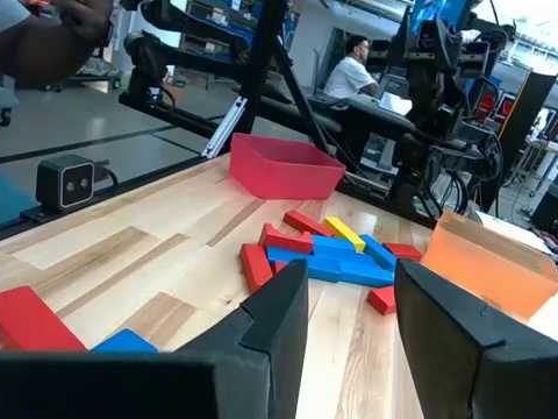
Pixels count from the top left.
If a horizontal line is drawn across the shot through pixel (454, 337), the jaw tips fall above it.
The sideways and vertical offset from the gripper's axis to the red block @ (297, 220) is 38 mm left and 145 mm down.
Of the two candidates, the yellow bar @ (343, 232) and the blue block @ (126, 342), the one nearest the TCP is the blue block.
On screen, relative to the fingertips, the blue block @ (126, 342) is lower.
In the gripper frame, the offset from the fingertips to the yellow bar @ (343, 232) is 29 mm right, 167 mm down and 414 mm forward.
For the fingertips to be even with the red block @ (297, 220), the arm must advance 404 mm.
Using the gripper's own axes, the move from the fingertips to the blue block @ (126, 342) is 136 mm left, 111 mm down and 104 mm forward.
